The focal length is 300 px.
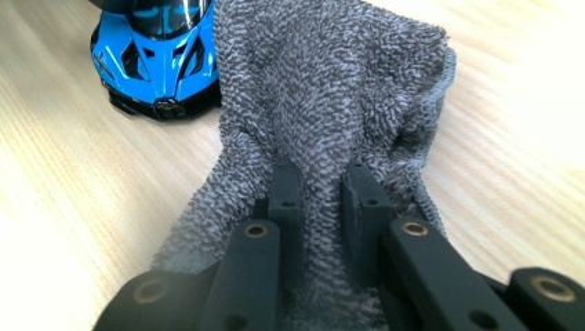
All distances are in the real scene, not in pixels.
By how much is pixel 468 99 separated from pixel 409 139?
0.246 ft

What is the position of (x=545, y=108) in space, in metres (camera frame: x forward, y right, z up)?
(0.150, 0.128, 0.029)

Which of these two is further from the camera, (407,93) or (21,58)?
(21,58)

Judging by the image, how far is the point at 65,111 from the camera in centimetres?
15.5

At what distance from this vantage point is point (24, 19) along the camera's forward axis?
0.180m

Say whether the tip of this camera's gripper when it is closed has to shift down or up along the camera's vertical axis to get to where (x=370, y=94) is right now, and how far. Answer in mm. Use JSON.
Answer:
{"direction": "up", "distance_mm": 30}

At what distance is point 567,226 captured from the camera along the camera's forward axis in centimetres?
12.8

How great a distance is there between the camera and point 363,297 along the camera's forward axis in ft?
0.253

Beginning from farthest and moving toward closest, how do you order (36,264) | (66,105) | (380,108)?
(66,105) > (36,264) > (380,108)

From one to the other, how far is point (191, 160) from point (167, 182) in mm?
15

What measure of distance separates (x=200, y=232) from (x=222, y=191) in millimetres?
15

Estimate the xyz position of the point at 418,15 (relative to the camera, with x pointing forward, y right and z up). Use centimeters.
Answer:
(17.5, 7.4, 8.8)

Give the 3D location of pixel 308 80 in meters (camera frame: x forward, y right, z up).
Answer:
(0.095, 0.005, 0.027)

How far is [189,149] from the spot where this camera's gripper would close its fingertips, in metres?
0.068

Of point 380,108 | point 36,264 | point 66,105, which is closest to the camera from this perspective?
point 380,108

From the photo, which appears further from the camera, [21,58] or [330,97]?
[21,58]

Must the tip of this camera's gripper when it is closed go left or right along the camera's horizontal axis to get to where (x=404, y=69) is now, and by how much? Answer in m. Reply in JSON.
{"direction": "right", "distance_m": 0.029}

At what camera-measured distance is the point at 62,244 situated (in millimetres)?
129

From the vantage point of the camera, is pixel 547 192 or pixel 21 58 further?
pixel 21 58

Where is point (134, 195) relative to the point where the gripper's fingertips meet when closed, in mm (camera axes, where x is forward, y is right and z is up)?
(25, -81, -7)

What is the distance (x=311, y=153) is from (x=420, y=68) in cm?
5.0

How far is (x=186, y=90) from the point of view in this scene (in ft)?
0.485

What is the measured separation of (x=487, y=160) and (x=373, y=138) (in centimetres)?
7.6

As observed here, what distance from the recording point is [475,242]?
0.415 feet

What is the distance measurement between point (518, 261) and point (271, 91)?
4.79 inches

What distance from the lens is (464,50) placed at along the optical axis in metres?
0.165

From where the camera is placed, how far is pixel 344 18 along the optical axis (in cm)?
9.7
